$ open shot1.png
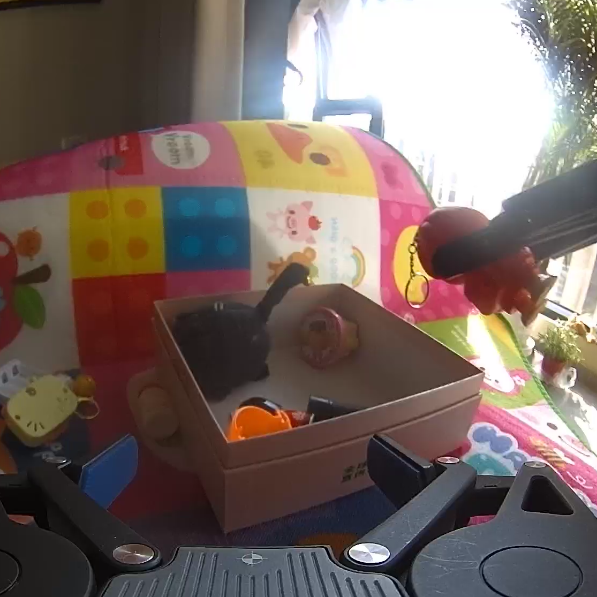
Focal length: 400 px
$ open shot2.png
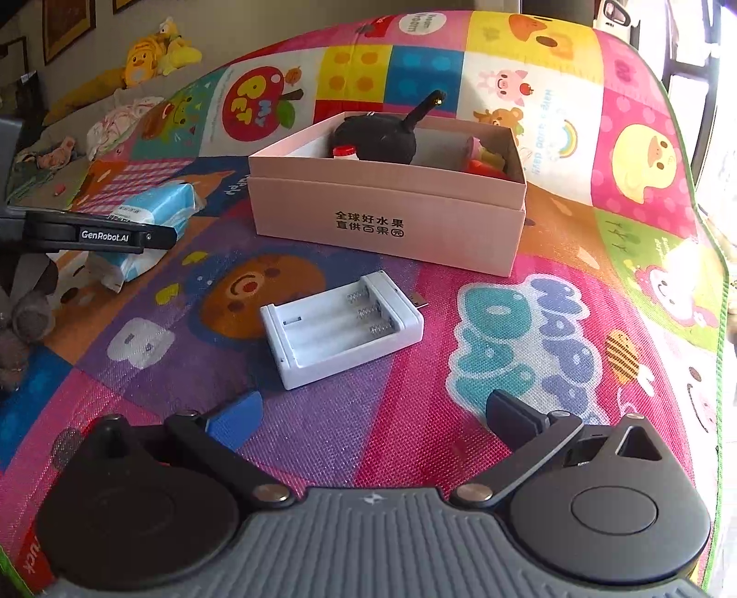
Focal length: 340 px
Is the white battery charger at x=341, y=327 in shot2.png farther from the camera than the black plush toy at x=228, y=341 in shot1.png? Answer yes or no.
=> no
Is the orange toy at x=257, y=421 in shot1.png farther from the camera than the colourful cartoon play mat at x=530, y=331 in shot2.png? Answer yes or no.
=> yes
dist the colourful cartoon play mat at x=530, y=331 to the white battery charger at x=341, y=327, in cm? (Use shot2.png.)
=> approximately 10.8 centimetres
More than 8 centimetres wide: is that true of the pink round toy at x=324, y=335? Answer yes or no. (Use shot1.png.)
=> no
